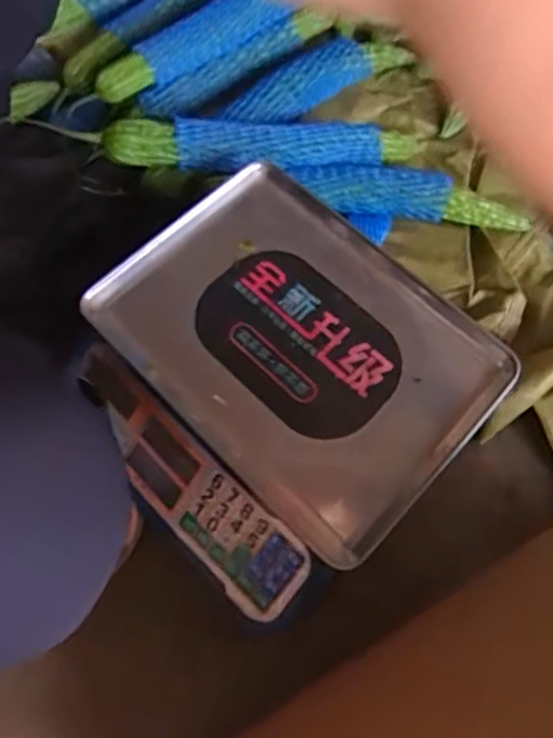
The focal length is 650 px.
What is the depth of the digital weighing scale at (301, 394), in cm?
61.5
